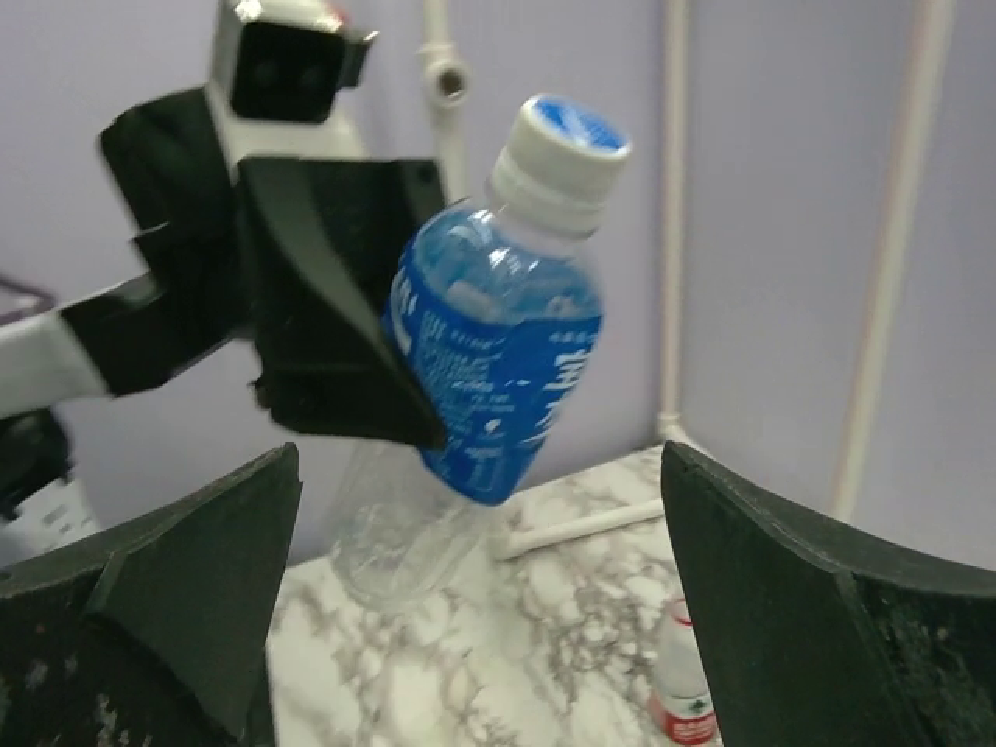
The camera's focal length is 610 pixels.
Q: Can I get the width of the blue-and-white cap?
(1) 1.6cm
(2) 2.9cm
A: (2) 2.9cm
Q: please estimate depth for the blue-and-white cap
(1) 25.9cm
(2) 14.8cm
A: (2) 14.8cm
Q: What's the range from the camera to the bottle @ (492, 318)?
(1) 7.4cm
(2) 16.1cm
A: (2) 16.1cm
